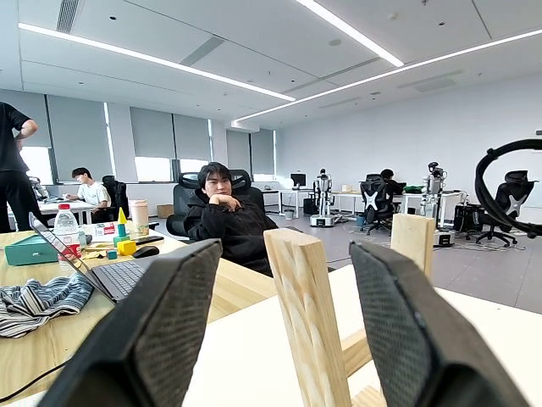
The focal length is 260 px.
pixel x=313, y=248 camera distance: 14.2 cm
sensor-to-pixel x=152, y=270 distance: 6.9 cm
distance camera to pixel x=212, y=270: 9.1 cm
Euclidean pixel x=313, y=248–pixel x=212, y=270: 6.6 cm
